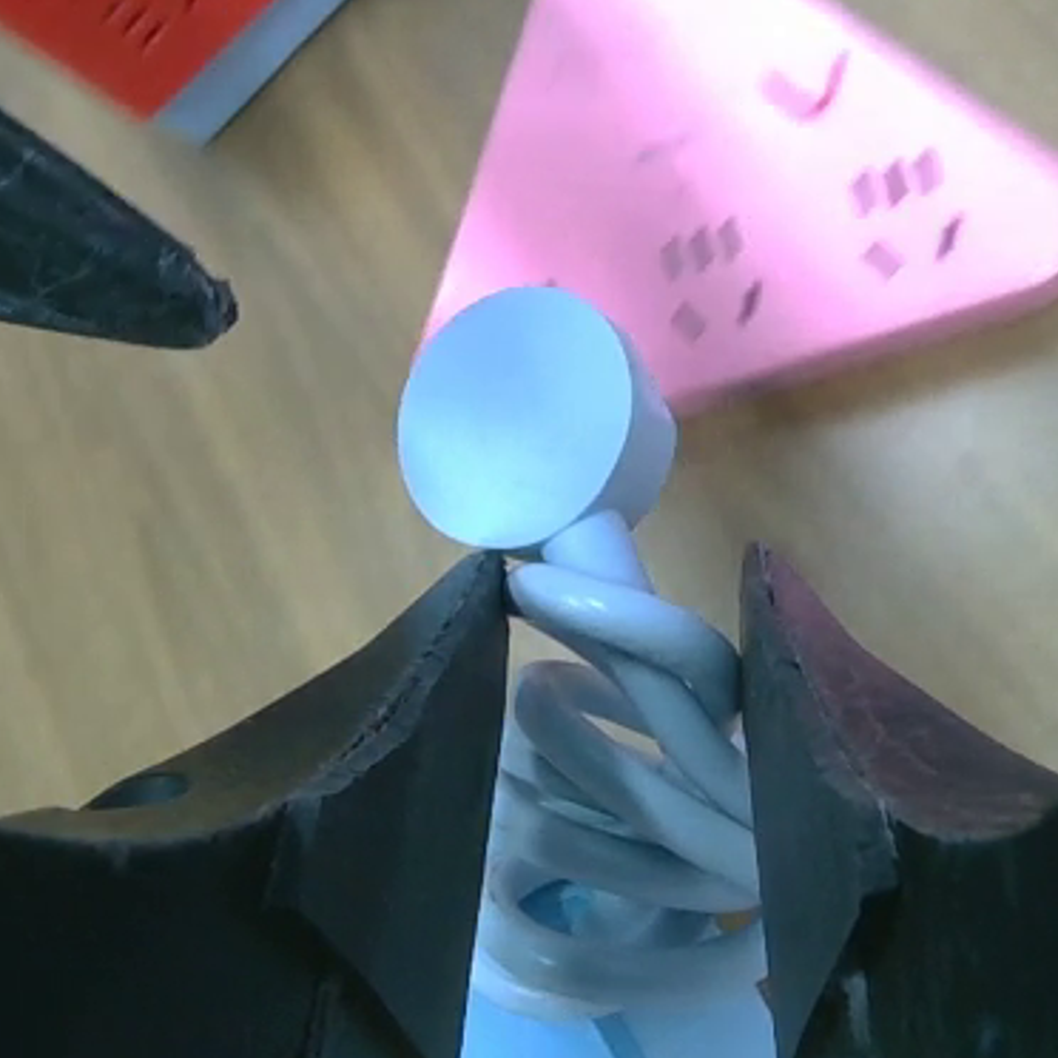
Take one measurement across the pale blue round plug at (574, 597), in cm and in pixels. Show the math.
Real size ~ 9.6 cm
Endpoints: (532, 289), (630, 1004)
Apparent size = sqrt((630 - 532)**2 + (1004 - 289)**2) = 722 px
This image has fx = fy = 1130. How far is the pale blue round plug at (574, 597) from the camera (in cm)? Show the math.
Depth = focal length * real size / apparent size = 1130 * 9.6 / 722 = 15.0 cm
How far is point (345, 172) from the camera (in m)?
0.316
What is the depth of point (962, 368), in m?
0.246
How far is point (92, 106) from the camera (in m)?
0.357
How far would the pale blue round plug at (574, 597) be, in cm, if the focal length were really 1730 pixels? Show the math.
Depth = focal length * real size / apparent size = 1730 * 9.6 / 722 = 23.0 cm
